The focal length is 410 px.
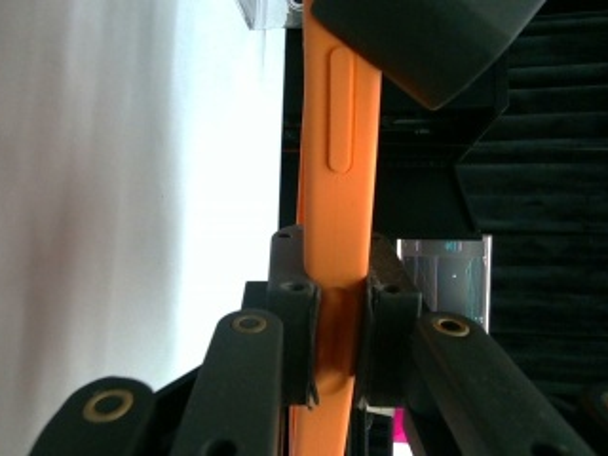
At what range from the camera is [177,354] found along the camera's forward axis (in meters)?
0.211

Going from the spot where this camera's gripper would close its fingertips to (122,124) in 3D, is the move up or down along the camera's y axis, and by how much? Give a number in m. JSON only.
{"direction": "up", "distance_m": 0.048}

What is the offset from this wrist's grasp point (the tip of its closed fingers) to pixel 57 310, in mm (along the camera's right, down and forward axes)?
(-82, 20, 15)

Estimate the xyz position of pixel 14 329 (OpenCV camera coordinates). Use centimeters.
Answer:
(-8.2, 2.9, 11.2)

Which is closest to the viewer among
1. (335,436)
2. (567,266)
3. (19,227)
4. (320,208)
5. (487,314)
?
(320,208)

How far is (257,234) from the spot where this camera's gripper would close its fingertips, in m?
0.244

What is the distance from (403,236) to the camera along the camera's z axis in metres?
1.363

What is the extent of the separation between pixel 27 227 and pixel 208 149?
0.140m

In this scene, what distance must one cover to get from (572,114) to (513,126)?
0.207 m

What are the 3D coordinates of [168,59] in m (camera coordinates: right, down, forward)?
(-0.065, -0.080, 0.194)

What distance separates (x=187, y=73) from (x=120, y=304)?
0.125m

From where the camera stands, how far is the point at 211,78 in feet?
0.818

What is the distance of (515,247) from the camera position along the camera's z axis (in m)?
1.573

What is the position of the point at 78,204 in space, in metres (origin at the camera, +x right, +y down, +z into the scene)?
(-0.076, -0.008, 0.136)

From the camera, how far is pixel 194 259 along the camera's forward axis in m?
0.230

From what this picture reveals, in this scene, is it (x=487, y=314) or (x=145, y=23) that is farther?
(x=487, y=314)

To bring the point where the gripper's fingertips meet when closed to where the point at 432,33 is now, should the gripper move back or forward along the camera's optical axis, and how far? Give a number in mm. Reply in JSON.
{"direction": "back", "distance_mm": 44}

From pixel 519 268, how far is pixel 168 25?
1644 mm

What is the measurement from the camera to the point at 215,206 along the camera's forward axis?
0.259 meters

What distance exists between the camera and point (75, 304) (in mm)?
135

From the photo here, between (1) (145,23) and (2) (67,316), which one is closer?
(2) (67,316)

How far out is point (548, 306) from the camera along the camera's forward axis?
1.548 m

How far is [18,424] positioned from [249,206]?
0.233 meters

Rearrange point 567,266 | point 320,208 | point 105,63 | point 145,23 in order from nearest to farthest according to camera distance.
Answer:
point 320,208, point 105,63, point 145,23, point 567,266

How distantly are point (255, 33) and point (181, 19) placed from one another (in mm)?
143

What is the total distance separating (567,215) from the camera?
155.0cm
